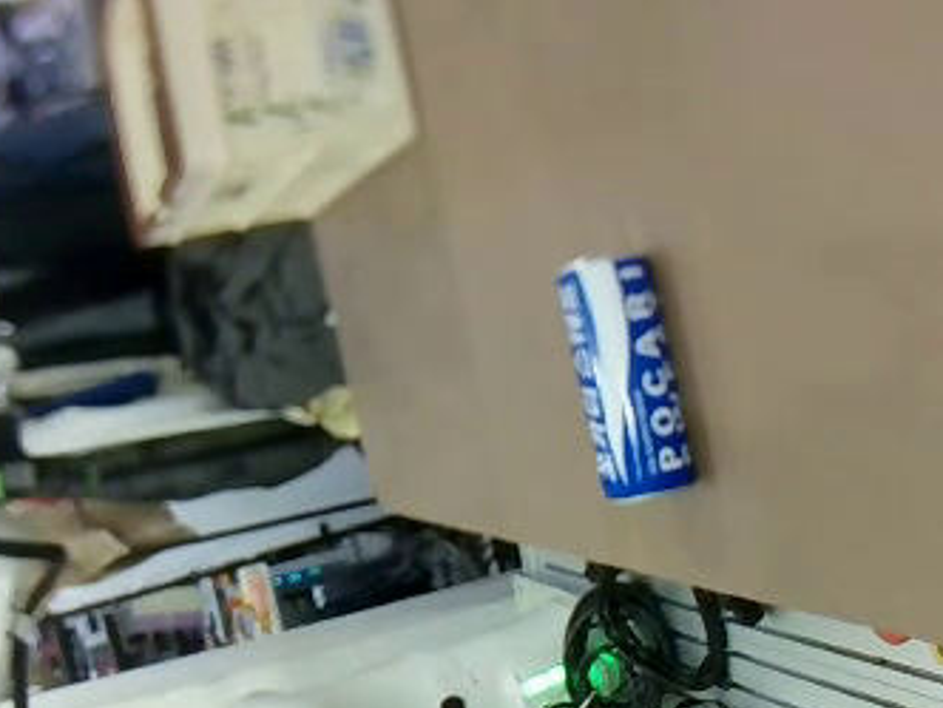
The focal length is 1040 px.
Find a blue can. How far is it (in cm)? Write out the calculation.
Pixel: (629, 376)
Endpoints: (601, 261), (651, 495)
Span in pixels = sqrt((651 - 601)^2 + (495 - 261)^2) = 239 px
Actual span ≈ 12.8 cm
Distance = focal length * actual span / span in pixels = 1040 * 12.8 / 239 = 55.7 cm
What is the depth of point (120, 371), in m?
1.888
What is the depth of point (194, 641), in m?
2.566
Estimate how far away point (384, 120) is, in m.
0.813
